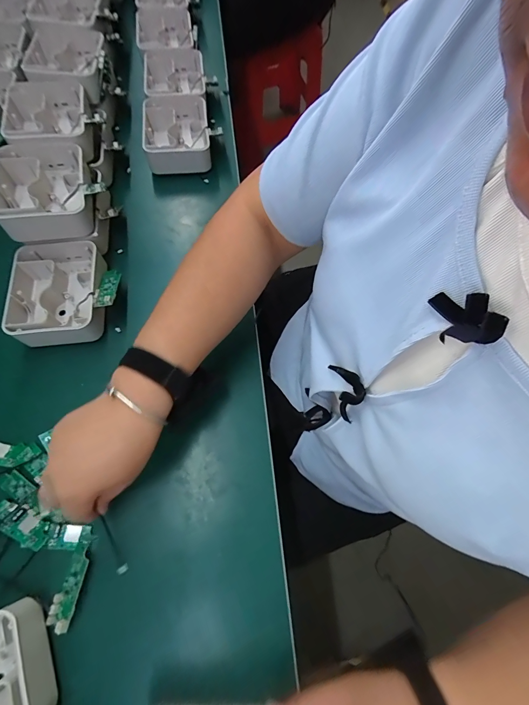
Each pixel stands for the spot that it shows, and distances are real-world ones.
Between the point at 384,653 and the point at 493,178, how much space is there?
928mm

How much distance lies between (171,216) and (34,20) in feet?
1.23

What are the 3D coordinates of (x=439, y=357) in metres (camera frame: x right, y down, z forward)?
(0.112, 0.003, 0.208)

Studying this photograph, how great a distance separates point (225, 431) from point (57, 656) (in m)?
0.26

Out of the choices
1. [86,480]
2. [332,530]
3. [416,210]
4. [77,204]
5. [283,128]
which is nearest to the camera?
[416,210]

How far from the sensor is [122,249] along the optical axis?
0.46 meters

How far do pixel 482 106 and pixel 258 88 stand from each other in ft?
4.02

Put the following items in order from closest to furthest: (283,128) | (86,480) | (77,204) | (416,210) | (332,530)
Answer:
(416,210), (86,480), (77,204), (332,530), (283,128)

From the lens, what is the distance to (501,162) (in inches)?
6.69

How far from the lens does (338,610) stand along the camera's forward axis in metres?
0.77

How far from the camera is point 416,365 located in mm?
221

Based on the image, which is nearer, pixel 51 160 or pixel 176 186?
pixel 51 160

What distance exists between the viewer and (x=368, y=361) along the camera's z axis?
25.1 cm

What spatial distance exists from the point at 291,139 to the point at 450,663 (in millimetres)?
474

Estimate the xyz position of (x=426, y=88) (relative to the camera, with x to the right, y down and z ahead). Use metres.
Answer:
(0.094, -0.154, 0.189)

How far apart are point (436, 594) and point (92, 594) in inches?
22.60

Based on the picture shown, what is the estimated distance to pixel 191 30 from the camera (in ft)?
1.90

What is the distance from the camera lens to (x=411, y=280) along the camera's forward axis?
8.52 inches

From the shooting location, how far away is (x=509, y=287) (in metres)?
0.17

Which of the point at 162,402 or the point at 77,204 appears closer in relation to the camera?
the point at 162,402

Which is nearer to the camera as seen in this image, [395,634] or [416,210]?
[416,210]

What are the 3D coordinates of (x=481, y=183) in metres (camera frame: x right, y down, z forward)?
(0.118, -0.092, 0.176)

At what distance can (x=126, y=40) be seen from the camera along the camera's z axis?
1.903 feet
